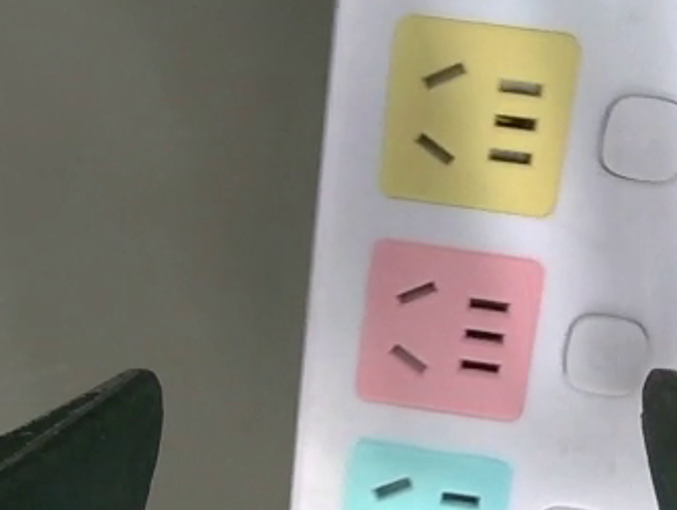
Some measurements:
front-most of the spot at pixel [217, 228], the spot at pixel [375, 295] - The spot at pixel [375, 295]
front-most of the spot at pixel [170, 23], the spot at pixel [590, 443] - The spot at pixel [590, 443]
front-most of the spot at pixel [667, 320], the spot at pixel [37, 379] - The spot at pixel [667, 320]
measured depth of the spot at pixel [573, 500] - 153 millimetres
